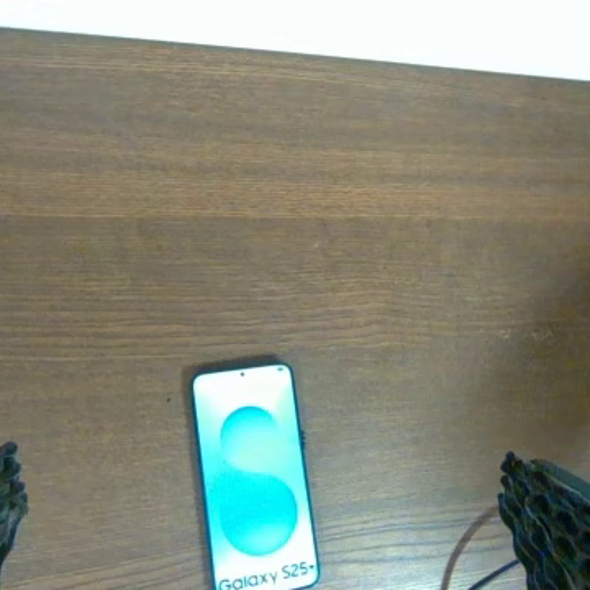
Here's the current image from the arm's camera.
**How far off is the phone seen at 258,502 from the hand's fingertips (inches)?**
Around 11.8in, I'd say.

